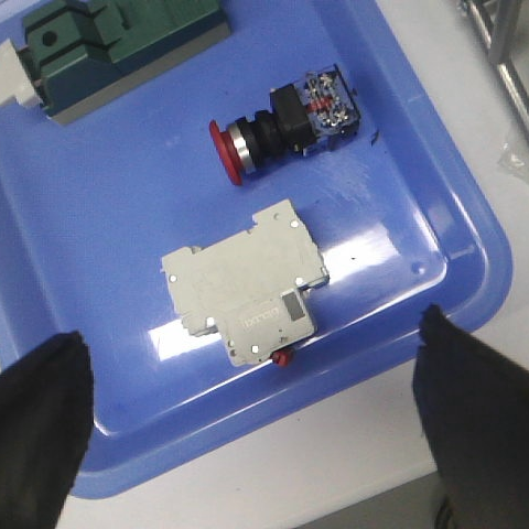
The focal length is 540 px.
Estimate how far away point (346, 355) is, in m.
0.266
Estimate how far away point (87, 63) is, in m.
0.289
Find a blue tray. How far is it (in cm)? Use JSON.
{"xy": [77, 266], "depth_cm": 32.0}
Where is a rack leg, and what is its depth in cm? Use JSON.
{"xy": [517, 89], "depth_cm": 27.7}
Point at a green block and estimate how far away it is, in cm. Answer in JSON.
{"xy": [110, 45], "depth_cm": 29.9}
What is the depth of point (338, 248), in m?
0.294
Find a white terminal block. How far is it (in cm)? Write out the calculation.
Pixel: (244, 284)
Endpoints: (182, 323), (323, 257)
Span in the image = √((323 − 182)² + (323 − 257)²) = 156 px
Physical span ≈ 7.7 cm
Distance from the camera = focal length × physical span / span in the image = 540 × 7.7 / 156 = 26.7 cm
